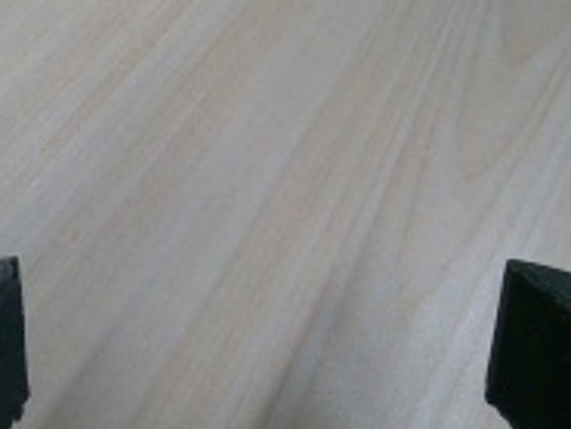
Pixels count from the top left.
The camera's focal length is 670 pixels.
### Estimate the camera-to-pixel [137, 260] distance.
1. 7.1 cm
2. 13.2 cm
2

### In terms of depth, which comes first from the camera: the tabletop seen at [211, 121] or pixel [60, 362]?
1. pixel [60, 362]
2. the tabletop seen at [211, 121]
1

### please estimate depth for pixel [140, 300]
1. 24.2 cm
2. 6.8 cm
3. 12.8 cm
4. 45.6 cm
3

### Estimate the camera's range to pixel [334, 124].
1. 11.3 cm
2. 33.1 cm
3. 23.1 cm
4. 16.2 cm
4

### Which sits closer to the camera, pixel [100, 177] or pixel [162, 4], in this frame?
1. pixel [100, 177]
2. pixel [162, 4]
1

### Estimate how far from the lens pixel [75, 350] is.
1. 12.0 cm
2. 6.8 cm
1

